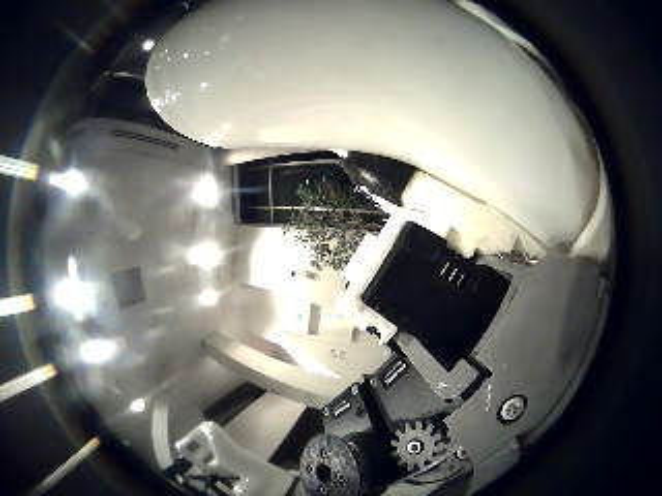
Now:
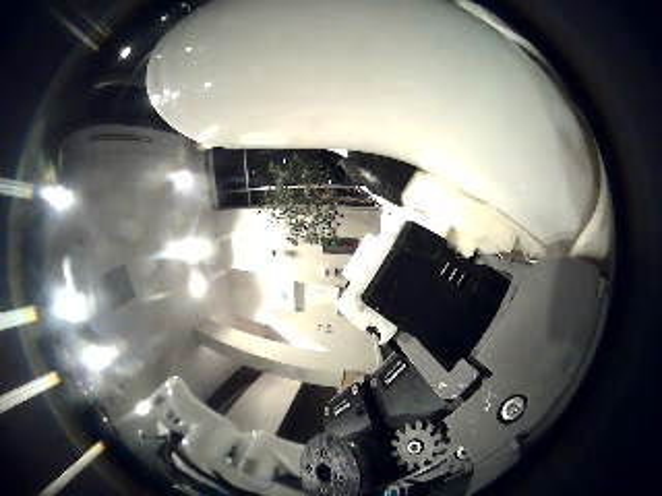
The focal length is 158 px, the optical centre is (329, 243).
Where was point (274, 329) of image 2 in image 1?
[284, 350]
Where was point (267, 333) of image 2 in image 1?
[278, 353]
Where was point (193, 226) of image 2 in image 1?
[211, 236]
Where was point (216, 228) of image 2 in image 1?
[235, 242]
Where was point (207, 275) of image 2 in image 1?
[222, 288]
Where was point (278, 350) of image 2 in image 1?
[286, 371]
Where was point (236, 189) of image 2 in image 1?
[259, 205]
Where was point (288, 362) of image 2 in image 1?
[296, 385]
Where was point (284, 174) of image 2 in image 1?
[314, 198]
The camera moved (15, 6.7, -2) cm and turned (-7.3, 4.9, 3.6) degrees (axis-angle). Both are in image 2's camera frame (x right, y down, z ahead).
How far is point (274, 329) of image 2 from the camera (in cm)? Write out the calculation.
Match in image 1: (284, 350)
Lens distortion: too large to triangulate
Estimated depth ≈ 330.4 cm
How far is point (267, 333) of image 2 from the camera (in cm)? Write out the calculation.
Match in image 1: (278, 353)
Lens distortion: too large to triangulate
Estimated depth ≈ 326.4 cm
